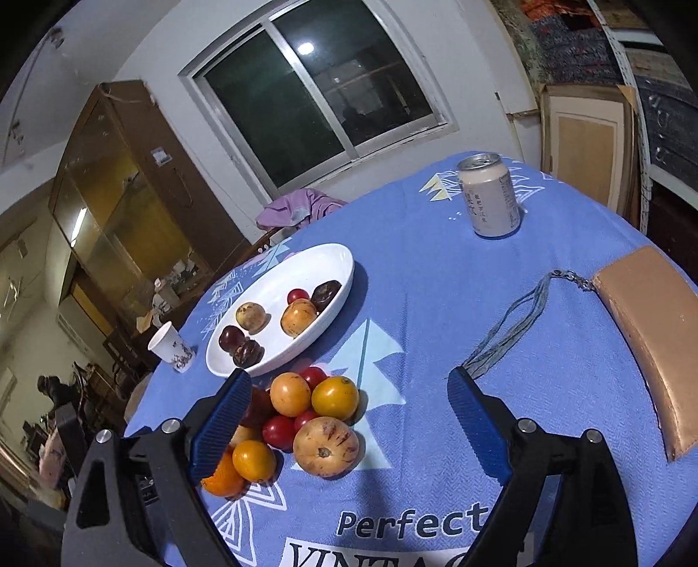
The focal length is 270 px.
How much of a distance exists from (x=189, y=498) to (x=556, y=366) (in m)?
0.21

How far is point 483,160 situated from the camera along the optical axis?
0.24 meters

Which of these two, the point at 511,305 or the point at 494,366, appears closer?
the point at 494,366

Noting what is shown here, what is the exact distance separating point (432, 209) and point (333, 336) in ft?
0.88

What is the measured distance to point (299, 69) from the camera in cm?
103.6

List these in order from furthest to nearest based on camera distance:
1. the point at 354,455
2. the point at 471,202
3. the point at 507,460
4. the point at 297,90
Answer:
the point at 297,90 > the point at 471,202 > the point at 354,455 > the point at 507,460

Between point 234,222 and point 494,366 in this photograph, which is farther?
point 234,222

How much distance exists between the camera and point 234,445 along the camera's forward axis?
203 mm

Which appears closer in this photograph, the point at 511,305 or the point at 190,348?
the point at 511,305

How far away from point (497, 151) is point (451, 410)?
146.7cm

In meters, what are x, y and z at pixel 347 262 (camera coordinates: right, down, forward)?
(-0.004, -0.045, 0.343)

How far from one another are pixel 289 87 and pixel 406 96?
64.8cm

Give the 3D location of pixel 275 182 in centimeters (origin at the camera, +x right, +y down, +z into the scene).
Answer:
(-46.8, -71.5, 151.7)

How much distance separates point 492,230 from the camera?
10.79 inches

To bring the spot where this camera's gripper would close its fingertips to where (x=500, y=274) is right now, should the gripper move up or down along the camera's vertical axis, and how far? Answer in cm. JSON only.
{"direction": "up", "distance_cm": 6.0}

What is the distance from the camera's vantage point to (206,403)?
0.266 ft

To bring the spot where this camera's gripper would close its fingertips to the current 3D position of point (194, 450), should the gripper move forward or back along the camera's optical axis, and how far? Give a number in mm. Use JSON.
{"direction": "back", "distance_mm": 68}

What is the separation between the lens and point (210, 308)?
2.045 ft

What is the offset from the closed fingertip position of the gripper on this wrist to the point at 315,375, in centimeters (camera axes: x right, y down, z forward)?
(-3.2, 3.2, 10.0)

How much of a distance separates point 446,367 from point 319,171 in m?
1.50

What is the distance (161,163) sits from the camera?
1.01 metres

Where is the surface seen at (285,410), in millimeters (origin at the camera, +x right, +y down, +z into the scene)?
(-54, 93, 202)

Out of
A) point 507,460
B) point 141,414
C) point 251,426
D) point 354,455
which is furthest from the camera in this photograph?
point 141,414

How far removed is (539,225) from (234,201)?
1.57m

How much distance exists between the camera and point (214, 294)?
683 millimetres

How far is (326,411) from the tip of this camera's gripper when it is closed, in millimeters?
82

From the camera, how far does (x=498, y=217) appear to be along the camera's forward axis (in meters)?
0.26
